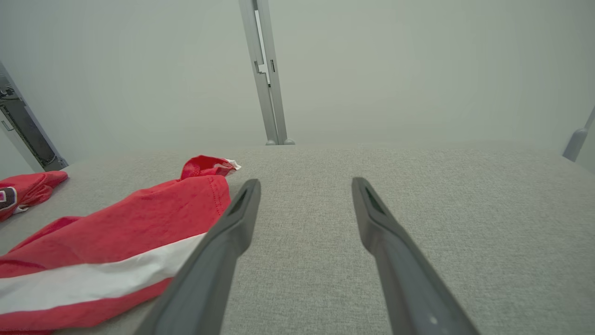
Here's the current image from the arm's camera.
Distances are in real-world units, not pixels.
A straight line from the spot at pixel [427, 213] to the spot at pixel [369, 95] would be 52.0 cm long.
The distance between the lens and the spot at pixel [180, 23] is 66.4 cm.
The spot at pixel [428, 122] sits 71.0 cm from the camera.
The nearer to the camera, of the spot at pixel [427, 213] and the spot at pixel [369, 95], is the spot at pixel [427, 213].
